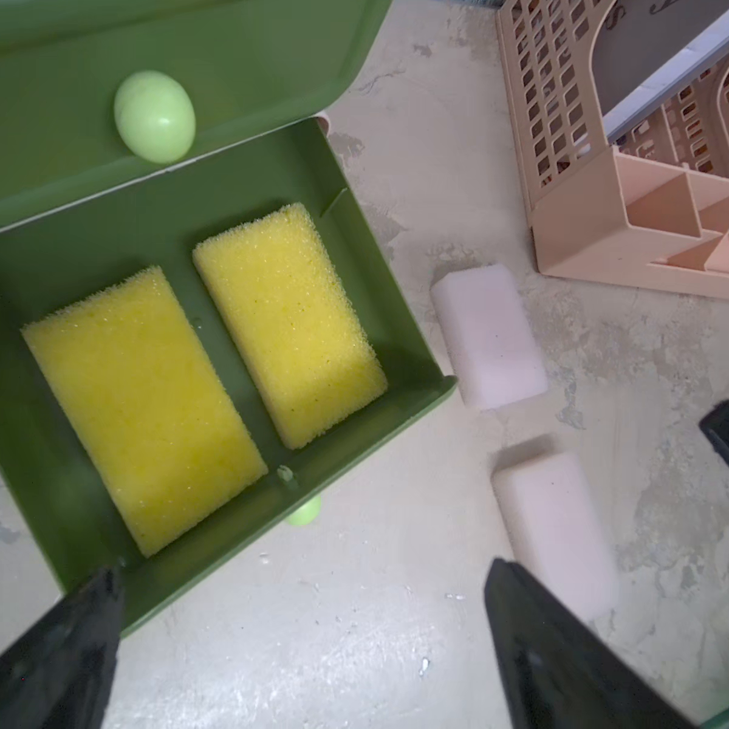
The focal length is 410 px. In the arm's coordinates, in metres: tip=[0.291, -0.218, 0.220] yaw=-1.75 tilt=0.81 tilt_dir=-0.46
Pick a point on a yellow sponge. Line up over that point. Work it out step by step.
Yellow sponge: pixel (126, 366)
Spot straight below the gripper: (258, 544)
Gap right in the picture ≈ -0.062 m
Gap up in the picture ≈ 0.072 m
Picture right, in the arm's axes = (cos(yaw), sin(yaw)) = (cos(-1.75), sin(-1.75)) = (-0.178, -0.984)
Picture up, in the arm's axes = (-sin(yaw), cos(yaw)) = (0.984, -0.178)
Move = gap right × picture right + gap up × picture up = -0.062 × (-0.178, -0.984) + 0.072 × (0.984, -0.178) = (0.082, 0.048) m
Target = tip + move = (0.291, -0.218) + (0.082, 0.048) = (0.373, -0.170) m
Distance to move = √(0.082² + 0.048²) = 0.095 m
Lined up already (within 0.02 m)? 0.095 ≥ 0.02, so no
